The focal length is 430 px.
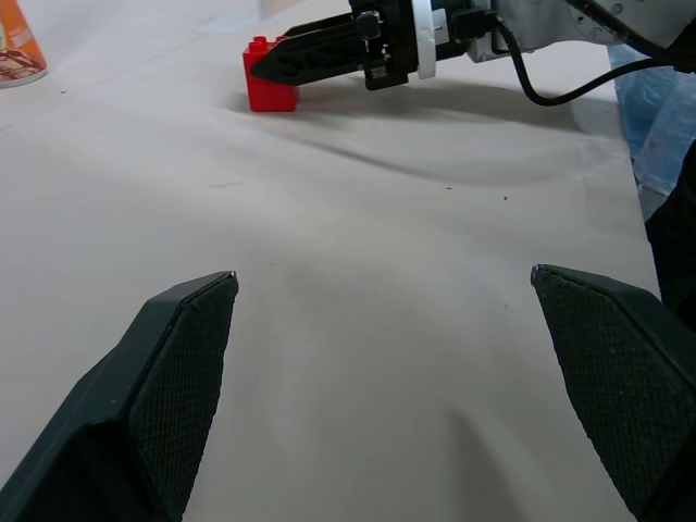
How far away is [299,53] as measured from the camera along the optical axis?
249mm

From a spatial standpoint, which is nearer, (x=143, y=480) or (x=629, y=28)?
(x=143, y=480)

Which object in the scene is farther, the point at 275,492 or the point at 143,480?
the point at 275,492

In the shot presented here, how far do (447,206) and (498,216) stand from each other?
0.025m

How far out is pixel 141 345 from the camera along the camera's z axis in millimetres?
67

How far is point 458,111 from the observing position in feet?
0.943

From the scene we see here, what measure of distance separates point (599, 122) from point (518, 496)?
0.849 ft

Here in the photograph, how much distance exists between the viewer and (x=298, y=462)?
0.387 ft

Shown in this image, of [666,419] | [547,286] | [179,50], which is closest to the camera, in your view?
[666,419]

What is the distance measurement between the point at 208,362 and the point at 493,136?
0.235 meters

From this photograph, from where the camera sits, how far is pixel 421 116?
0.281 meters

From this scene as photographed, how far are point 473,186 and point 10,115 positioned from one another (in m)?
0.307

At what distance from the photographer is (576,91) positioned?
0.298 m

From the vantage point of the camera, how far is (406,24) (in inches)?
9.26

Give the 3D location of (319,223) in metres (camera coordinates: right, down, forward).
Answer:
(-0.014, -0.018, 0.200)

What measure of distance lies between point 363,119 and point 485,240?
13.2cm

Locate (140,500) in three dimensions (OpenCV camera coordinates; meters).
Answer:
(-0.031, 0.035, 0.063)

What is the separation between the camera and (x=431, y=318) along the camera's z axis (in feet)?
0.517

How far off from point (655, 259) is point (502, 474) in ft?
0.431

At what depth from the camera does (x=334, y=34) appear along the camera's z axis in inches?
9.49

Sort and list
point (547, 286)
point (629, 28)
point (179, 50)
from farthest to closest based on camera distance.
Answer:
point (179, 50) → point (629, 28) → point (547, 286)

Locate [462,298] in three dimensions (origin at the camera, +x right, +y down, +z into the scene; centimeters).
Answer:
(4.4, 1.4, 16.5)

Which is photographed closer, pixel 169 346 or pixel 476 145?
pixel 169 346
